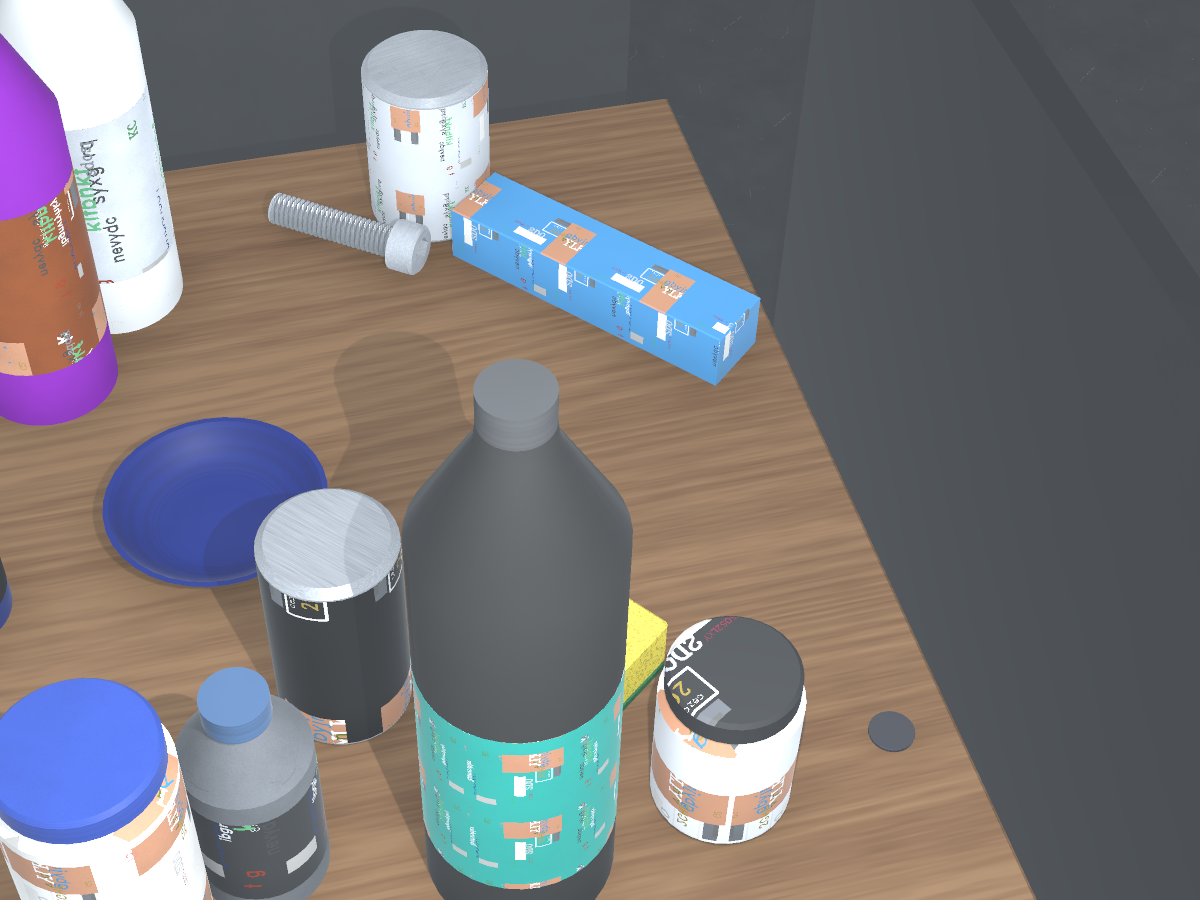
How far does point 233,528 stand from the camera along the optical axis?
1.026 meters

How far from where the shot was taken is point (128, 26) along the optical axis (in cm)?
101.0

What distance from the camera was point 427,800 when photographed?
839 mm

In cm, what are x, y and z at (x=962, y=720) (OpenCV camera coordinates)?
(23.4, 17.5, 124.5)

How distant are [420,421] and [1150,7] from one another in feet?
5.542

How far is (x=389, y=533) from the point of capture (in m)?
0.874

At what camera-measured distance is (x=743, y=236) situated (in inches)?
84.76

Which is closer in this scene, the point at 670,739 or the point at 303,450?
the point at 670,739

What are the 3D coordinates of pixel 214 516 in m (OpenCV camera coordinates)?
(-0.206, 0.036, 1.031)

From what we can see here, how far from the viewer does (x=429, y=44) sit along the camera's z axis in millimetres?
1140

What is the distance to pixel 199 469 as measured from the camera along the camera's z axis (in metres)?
1.051

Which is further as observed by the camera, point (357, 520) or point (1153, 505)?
point (1153, 505)

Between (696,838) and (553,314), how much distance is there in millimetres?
365

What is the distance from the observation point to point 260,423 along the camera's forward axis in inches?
41.45

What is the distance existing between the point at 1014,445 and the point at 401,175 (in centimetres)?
39.1

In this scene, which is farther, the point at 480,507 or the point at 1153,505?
the point at 1153,505

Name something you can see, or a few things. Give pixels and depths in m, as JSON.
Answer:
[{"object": "can", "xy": [425, 127], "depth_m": 1.116}, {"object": "bowl", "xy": [204, 498], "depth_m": 1.040}]

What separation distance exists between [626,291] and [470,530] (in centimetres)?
43.4
